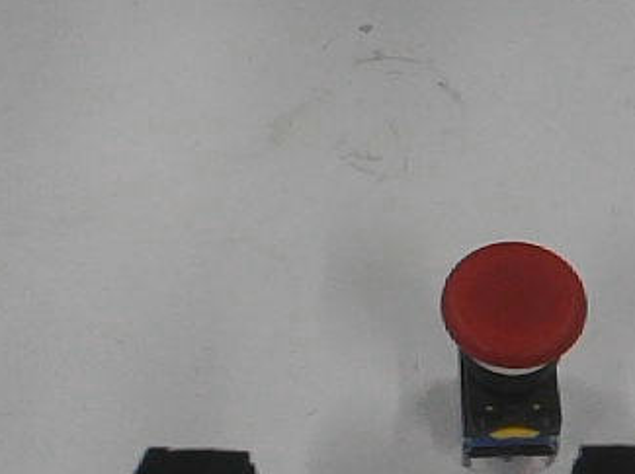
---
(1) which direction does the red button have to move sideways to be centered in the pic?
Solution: Left.
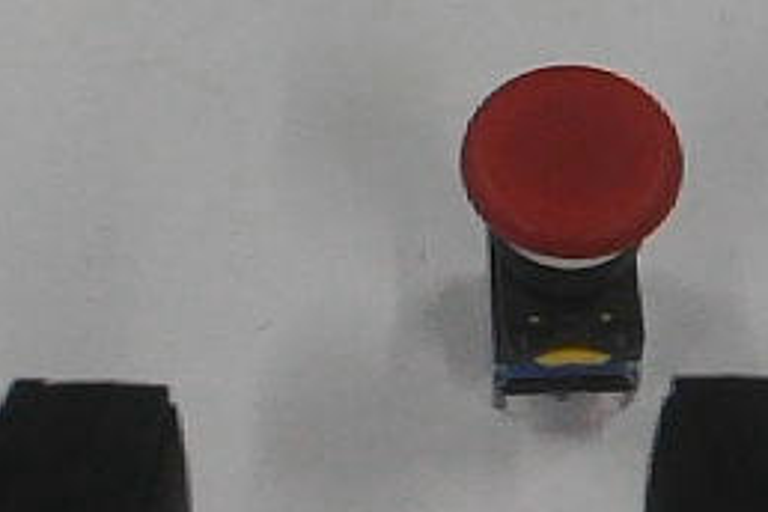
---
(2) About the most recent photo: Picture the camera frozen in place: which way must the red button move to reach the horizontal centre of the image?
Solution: Left.
